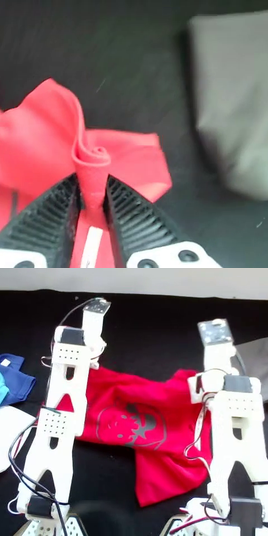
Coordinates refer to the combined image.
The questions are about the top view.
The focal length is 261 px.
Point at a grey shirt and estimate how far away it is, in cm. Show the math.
Location: (239, 95)
Edge pixels: (239, 14), (239, 193)
Apparent size = 193 − 14 = 179 px
Real size ≈ 15.4 cm
Depth = focal length × real size ÷ apparent size = 261 × 15.4 ÷ 179 = 22.5 cm
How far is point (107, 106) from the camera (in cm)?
23.2
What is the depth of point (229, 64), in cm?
22.5
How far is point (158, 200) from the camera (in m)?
0.230
